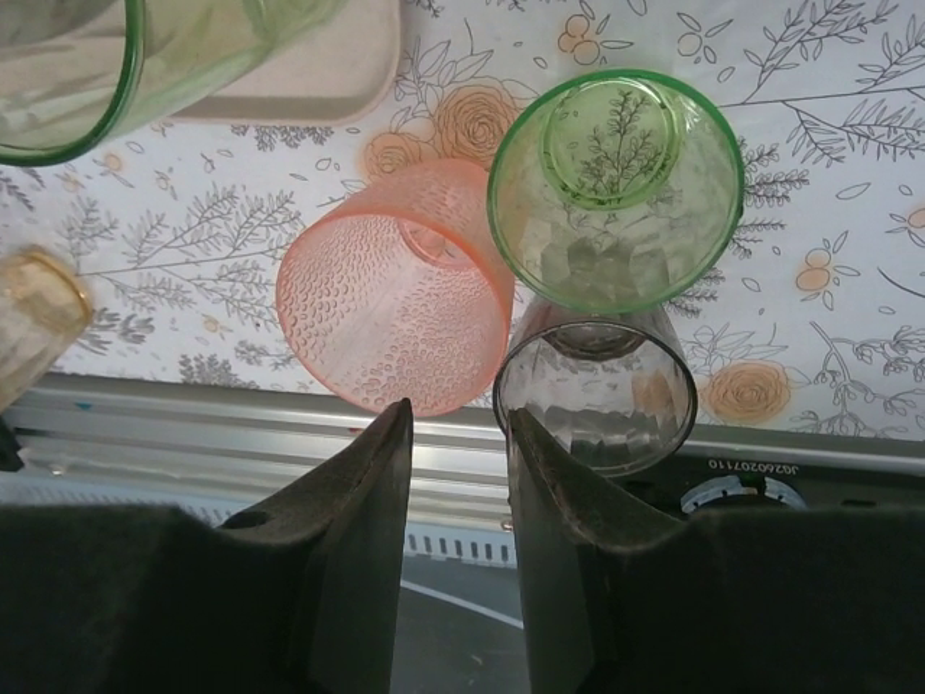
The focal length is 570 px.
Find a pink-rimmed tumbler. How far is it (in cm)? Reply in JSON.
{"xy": [396, 285], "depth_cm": 25.0}
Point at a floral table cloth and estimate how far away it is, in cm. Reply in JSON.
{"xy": [178, 217], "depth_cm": 29.2}
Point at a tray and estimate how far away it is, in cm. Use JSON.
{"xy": [333, 78], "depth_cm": 23.6}
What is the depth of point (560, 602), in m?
0.067
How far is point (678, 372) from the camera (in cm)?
20.4
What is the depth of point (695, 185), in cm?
22.1
